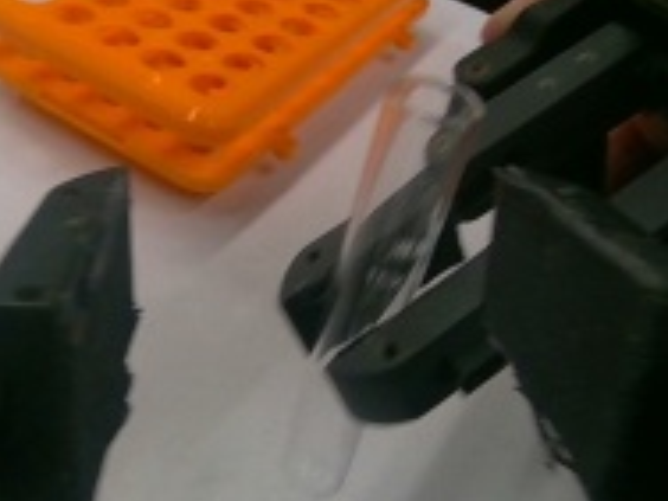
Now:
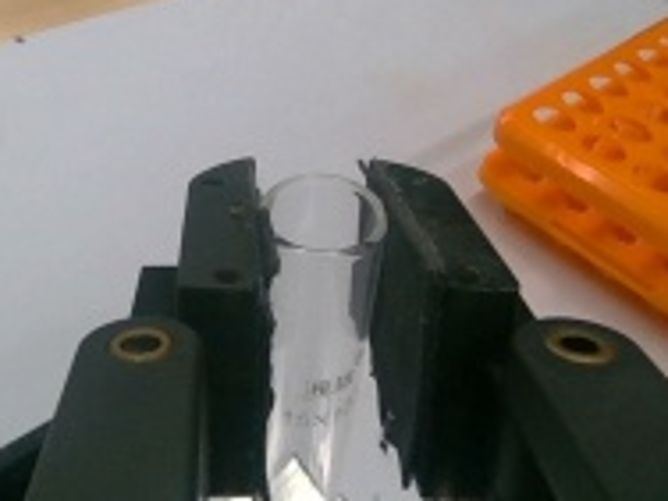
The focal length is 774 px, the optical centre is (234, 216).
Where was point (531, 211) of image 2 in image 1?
[24, 87]
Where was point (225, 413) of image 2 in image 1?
on the gripper
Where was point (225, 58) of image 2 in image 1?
out of view
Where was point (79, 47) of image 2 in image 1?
out of view
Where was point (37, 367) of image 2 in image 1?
out of view
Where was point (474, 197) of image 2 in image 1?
out of view
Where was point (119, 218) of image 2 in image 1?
out of view
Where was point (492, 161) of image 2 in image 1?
out of view
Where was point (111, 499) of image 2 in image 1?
on the gripper
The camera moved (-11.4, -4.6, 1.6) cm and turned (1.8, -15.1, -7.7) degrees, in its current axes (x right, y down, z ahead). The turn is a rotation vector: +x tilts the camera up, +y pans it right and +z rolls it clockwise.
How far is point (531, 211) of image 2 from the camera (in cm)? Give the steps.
Match in image 1: (24, 87)
Lens distortion: small
Without the rotation = (24, 87) rotated by (-1.8, 15.1, 7.7) degrees = (250, 103)
Parallax in x = 250 - 531 = -281 px
Pixels from centre = 250 - 234 = 16 px
Depth = (focal length * move right - pixels from centre * move ahead) / parallax = (774 * (-11.4) - 16 * 1.6) / (-281) = (-8823.6 - 25.6) / (-281) = -8849.2 / (-281) = 31.5 cm
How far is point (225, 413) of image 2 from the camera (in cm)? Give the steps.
Match in image 1: it moves with the camera, so can't triangulate
Estimated depth ~ 8.3 cm
